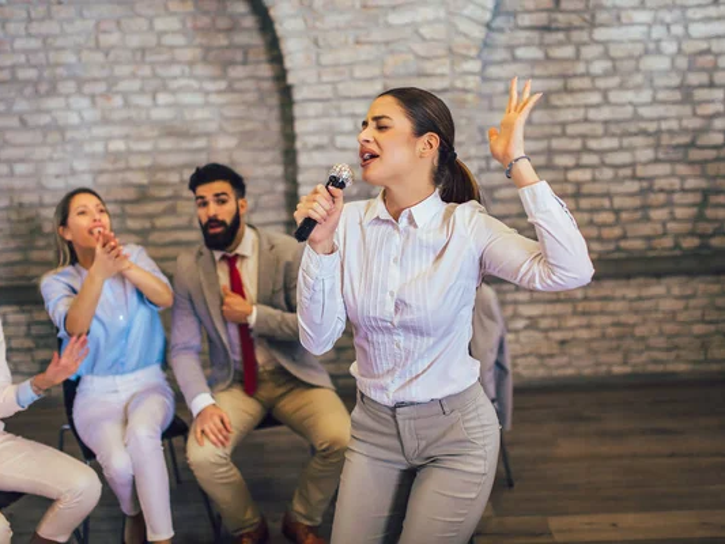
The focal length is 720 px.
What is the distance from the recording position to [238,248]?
3.14m

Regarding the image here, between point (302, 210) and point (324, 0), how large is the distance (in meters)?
2.60

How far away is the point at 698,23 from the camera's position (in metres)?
4.24

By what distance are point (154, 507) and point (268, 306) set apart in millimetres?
912

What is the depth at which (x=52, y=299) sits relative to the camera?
2.99m

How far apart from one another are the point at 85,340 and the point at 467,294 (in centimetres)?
153

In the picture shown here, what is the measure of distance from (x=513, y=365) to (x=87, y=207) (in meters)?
2.78

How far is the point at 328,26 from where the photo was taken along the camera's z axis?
13.1 feet

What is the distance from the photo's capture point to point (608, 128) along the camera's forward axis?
4.36 meters

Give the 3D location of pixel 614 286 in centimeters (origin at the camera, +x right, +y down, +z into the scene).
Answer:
(157, 9, 453)

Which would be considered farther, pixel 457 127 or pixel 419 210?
pixel 457 127

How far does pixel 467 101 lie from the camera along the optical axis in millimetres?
4082

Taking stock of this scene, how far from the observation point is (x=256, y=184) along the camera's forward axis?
4.40 meters

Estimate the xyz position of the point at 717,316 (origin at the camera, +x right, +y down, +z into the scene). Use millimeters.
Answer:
(2224, 277, 4570)

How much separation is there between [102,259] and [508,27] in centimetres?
273

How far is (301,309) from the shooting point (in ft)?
6.20

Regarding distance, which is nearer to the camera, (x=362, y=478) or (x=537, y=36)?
(x=362, y=478)

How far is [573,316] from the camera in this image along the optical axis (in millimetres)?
4564

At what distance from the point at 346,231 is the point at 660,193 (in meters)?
3.07

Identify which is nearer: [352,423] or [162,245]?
[352,423]

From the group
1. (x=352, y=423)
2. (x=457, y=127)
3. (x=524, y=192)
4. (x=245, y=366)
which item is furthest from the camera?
(x=457, y=127)

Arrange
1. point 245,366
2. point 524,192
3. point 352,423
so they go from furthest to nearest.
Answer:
point 245,366 > point 352,423 > point 524,192

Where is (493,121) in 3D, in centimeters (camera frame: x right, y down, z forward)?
(78, -90, 434)
